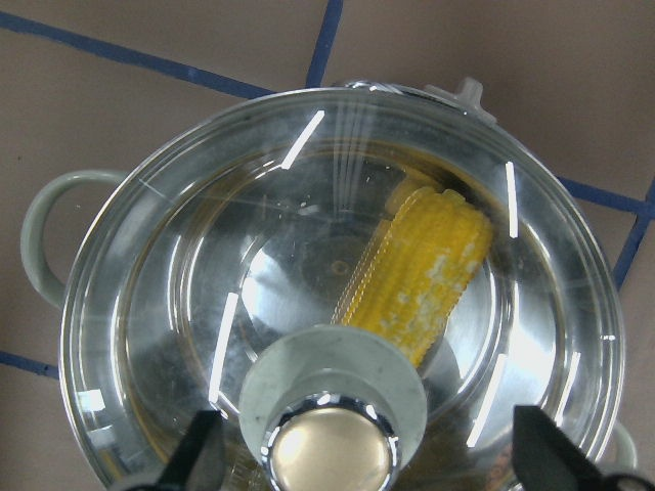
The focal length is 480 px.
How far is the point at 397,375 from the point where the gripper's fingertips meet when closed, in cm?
2.1

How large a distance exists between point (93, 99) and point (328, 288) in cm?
20.2

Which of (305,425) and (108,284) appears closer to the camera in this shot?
(305,425)

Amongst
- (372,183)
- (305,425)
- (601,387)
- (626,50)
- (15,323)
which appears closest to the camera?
(305,425)

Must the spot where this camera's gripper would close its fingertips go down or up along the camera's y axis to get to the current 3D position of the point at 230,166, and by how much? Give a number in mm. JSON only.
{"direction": "up", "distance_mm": 92}

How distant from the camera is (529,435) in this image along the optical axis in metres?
0.132

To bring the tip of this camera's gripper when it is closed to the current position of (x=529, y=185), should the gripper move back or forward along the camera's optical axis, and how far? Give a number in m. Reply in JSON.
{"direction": "forward", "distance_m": 0.034}

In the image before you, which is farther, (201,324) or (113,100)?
(113,100)

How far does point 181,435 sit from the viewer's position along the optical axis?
9.51 inches

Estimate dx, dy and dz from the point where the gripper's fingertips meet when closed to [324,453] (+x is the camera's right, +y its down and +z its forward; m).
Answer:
(-0.013, 0.007, -0.012)

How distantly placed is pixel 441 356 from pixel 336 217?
0.342 ft

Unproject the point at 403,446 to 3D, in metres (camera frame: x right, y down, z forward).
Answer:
(0.027, 0.073, 0.173)

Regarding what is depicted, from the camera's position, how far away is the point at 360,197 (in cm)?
27.0

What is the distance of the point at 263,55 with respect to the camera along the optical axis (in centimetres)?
31.0

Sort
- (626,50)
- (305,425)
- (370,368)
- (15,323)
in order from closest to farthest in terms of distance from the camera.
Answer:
(305,425) → (370,368) → (626,50) → (15,323)

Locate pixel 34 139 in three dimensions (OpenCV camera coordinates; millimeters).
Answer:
(-203, -73, 327)

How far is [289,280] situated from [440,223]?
0.109 metres

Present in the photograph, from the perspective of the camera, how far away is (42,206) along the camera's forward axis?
0.208 meters

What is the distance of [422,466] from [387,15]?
0.896ft

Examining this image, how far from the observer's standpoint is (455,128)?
191mm

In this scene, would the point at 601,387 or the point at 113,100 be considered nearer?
the point at 601,387

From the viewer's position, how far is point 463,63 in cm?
30.7

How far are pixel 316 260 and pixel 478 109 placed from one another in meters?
0.136

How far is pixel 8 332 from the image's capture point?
35.7 centimetres

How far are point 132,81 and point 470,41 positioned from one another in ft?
0.728

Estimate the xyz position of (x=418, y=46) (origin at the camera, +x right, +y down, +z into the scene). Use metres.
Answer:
(0.057, -0.128, 0.306)

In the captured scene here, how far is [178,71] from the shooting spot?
313mm
